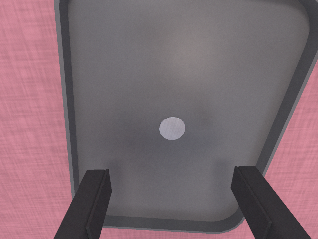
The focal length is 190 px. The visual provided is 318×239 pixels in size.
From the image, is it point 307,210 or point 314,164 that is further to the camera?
point 307,210

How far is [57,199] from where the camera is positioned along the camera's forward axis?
0.192 m

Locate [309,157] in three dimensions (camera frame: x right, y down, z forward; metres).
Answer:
(0.145, 0.036, 0.178)

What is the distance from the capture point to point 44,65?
137 mm

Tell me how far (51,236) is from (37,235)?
16 millimetres

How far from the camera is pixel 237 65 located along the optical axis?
138mm

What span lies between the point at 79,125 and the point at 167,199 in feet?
0.373

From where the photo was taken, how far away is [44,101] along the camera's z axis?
0.149 metres

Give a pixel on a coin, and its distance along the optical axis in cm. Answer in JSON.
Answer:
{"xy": [172, 128], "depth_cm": 15.6}

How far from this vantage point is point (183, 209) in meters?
0.198

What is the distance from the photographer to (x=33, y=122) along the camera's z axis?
156 mm

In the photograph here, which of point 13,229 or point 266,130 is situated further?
point 13,229

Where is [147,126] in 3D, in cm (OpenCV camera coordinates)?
(-1.0, 0.6, 15.7)

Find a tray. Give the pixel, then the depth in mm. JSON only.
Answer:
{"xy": [189, 77], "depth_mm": 141}

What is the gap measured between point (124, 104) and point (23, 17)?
0.087 metres

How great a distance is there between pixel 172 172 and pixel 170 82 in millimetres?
87

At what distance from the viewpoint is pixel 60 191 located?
7.38 inches

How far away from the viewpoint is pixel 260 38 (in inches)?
5.15

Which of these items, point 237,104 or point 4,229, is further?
point 4,229
